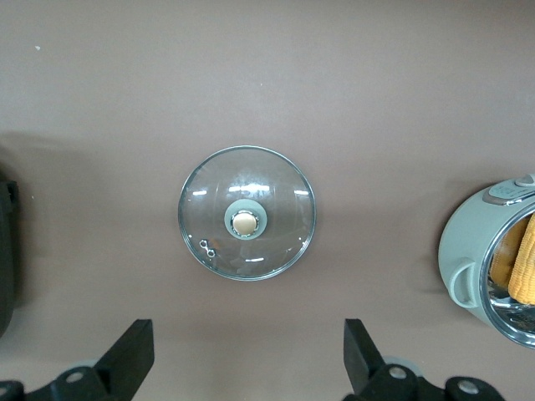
Query: For the next grasp on the pot at pixel 468,263, shift left or shift right?
Result: Right.
Query: For the next grasp on the lid at pixel 247,213, shift left or shift right?
Result: Left.
Query: According to the camera on the gripper, do we move up or down to point at the lid at pixel 247,213?
Result: Up.
